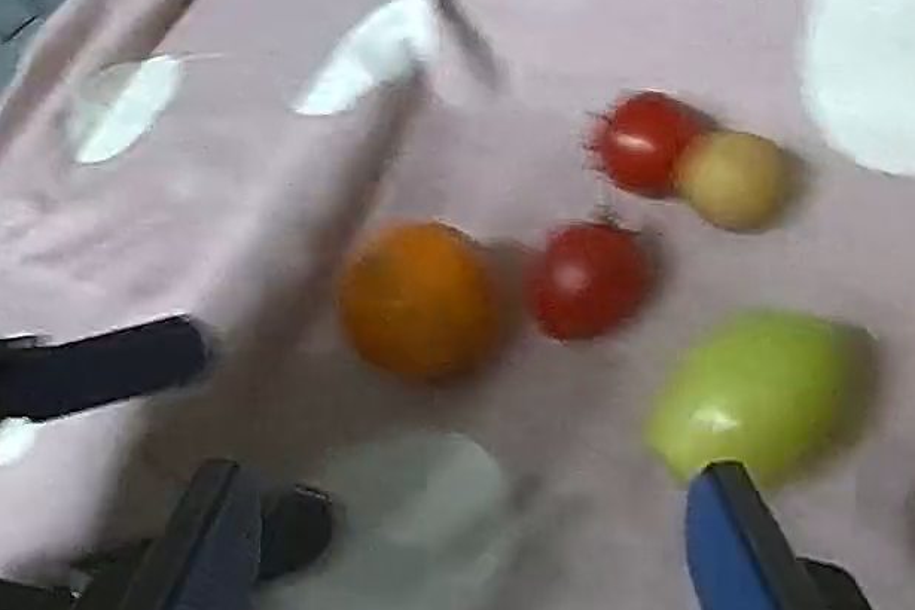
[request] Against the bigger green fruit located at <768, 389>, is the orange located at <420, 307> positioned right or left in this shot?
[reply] Left
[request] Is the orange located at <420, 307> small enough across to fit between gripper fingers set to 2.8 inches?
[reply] Yes
